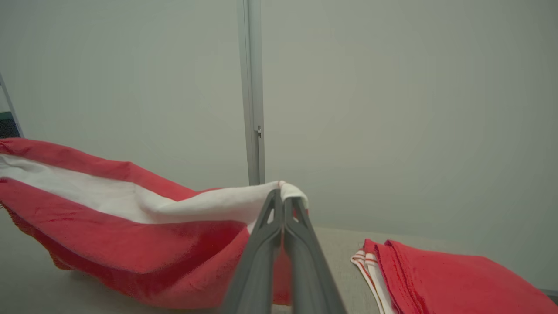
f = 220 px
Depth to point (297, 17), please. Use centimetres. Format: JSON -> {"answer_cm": 52.2}
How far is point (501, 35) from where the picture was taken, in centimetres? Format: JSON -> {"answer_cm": 45.1}
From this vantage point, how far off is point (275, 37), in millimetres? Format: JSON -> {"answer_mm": 549}
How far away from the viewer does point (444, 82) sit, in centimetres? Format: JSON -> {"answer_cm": 51.2}
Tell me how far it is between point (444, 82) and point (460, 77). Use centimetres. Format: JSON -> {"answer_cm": 3.7}
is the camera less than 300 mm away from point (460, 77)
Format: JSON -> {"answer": false}
